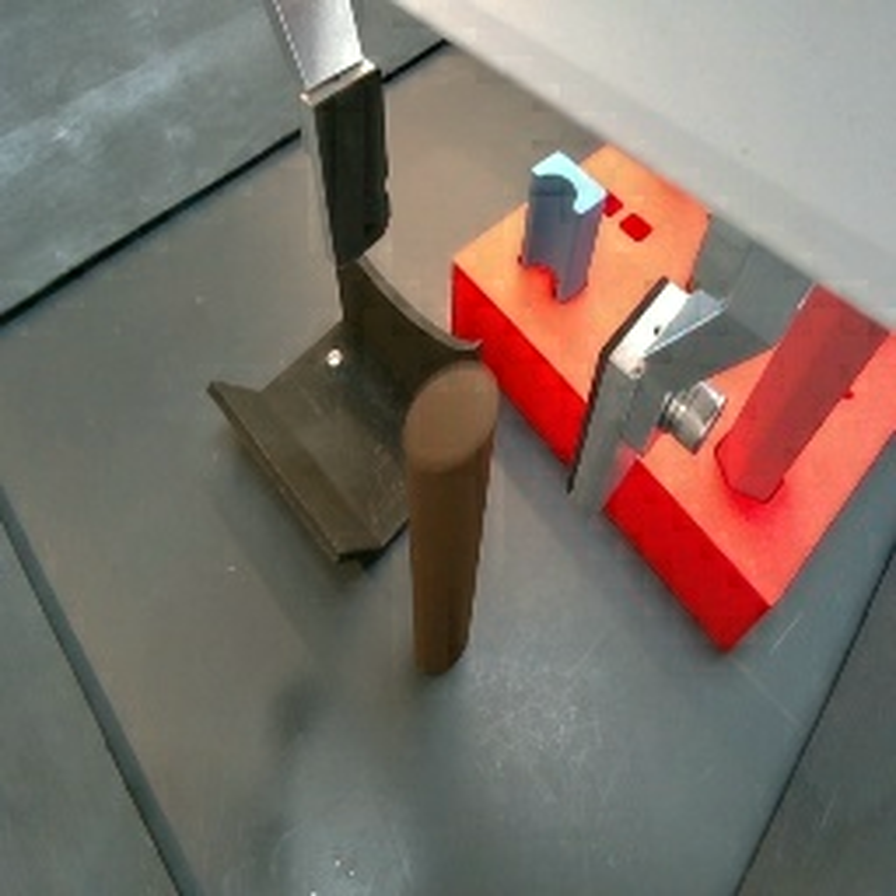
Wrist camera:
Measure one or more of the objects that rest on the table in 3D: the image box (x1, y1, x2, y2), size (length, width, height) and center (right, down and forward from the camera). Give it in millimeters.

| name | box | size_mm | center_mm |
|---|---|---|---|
| brown cylindrical peg | [402, 360, 500, 676] | [33, 27, 150] | [-1, 35, 231] |

